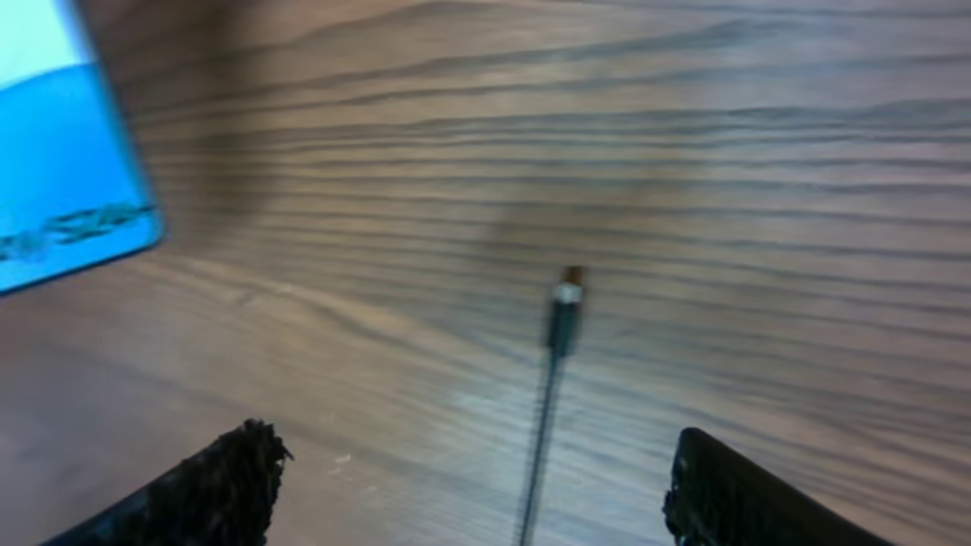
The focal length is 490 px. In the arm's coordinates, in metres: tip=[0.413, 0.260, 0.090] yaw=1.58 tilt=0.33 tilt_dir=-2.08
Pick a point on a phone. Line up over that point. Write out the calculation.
Phone: at (79, 211)
Spot straight below the gripper: (555, 299)
Error right in the image ≈ -0.131 m
Error up in the image ≈ 0.037 m
Image right, in the arm's axes = (cos(yaw), sin(yaw)) = (cos(1.58), sin(1.58)) = (-0.009, 1.000)
Image up, in the arm's axes = (-sin(yaw), cos(yaw)) = (-1.000, -0.009)
Move = error right × image right + error up × image up = -0.131 × (-0.009, 1.000) + 0.037 × (-1.000, -0.009) = (-0.036, -0.131) m
Target = tip + move = (0.413, 0.260) + (-0.036, -0.131) = (0.377, 0.129) m
Distance to move = √((-0.036)² + (-0.131)²) = 0.136 m
Lined up already (within 0.02 m)? 0.136 ≥ 0.02, so no
